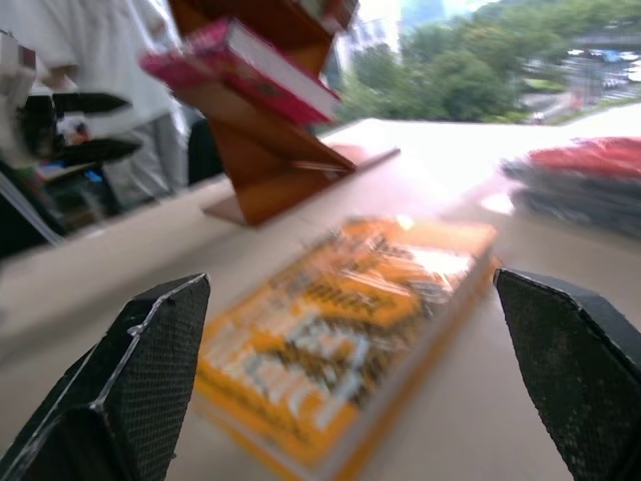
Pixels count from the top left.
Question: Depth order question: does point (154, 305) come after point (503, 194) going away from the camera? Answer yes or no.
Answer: no

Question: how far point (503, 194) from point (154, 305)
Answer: Just about 38.1cm.

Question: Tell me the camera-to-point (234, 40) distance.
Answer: About 36.6cm.

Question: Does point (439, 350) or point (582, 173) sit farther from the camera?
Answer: The farther one is point (582, 173).

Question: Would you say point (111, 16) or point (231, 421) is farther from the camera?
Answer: Point (111, 16), I'd say.

